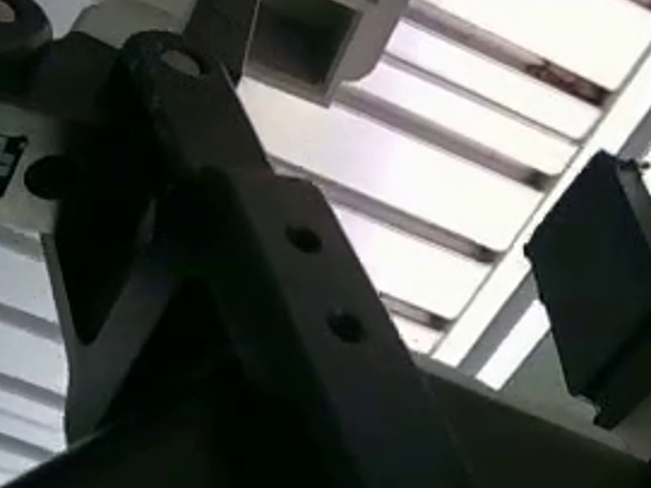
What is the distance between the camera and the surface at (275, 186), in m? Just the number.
0.092
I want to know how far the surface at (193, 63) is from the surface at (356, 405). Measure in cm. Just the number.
5.6
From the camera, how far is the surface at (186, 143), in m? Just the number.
0.097
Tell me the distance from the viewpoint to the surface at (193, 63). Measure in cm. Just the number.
11.3
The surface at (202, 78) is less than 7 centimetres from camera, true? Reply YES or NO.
NO
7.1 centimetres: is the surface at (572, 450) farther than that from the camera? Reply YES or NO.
YES
